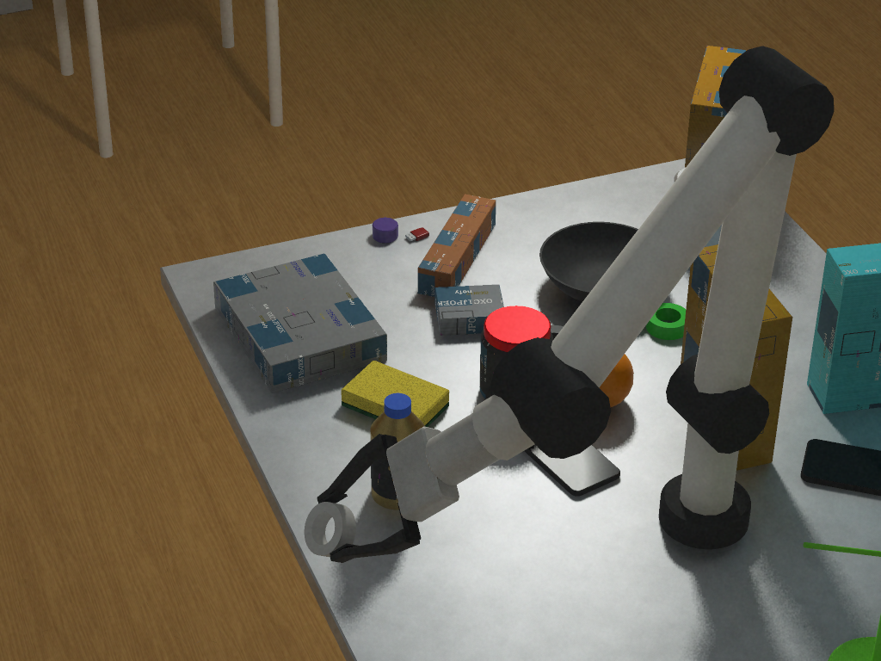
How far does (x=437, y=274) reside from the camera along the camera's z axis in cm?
256.3

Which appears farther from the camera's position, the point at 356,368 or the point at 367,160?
the point at 367,160

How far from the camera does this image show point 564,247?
2632 mm

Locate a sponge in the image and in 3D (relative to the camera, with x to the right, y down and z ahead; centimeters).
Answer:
(391,380), at (-6.0, 6.1, 240.2)

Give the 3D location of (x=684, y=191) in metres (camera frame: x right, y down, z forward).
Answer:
(0.228, -0.130, 1.861)

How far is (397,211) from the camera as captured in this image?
13.401ft

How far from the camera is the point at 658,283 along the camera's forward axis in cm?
182.6

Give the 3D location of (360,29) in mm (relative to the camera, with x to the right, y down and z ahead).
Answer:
(-189, -713, 4718)

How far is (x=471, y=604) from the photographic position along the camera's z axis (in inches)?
83.86

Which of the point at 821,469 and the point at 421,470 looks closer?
the point at 421,470

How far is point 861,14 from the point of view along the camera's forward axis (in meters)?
4.81

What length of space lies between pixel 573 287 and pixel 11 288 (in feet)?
5.45

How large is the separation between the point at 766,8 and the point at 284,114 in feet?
4.10

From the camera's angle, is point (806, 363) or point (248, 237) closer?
point (806, 363)

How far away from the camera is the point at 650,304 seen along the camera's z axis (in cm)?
182.4

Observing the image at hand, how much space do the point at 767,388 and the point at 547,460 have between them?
0.27 metres

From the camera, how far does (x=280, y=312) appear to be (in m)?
2.48

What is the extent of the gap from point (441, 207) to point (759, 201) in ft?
7.08

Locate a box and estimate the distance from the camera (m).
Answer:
(299,322), 2.467 m
